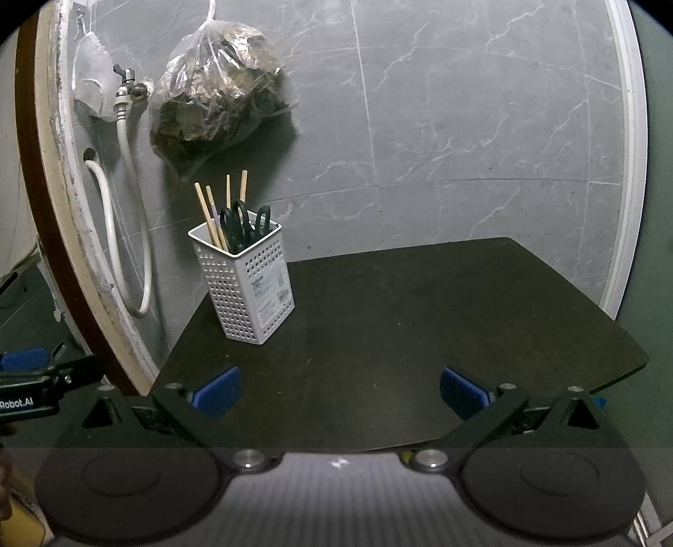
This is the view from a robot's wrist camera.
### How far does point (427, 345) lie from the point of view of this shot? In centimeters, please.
Approximately 38.9 cm.

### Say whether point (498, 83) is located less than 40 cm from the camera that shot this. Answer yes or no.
no

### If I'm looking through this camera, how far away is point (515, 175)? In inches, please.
It's about 24.0 in away.

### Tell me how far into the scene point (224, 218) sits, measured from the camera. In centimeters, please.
40.4 cm, roughly.

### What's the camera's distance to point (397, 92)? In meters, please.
About 0.527 m from the camera.

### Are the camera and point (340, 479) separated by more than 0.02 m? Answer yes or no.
yes

